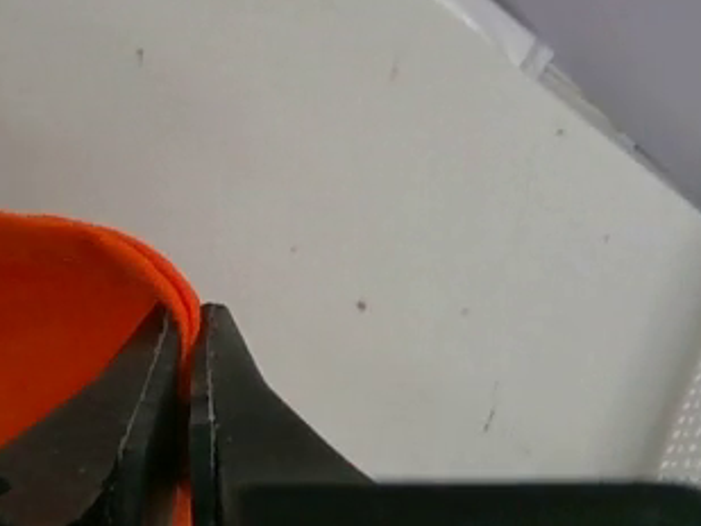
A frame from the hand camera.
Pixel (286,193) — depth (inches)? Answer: 21.9 in
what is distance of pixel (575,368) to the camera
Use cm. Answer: 62.3 cm
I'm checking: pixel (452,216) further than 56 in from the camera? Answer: no
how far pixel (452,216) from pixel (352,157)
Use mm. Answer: 79 mm
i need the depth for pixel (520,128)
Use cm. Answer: 63.9 cm
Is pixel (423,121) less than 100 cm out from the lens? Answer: yes
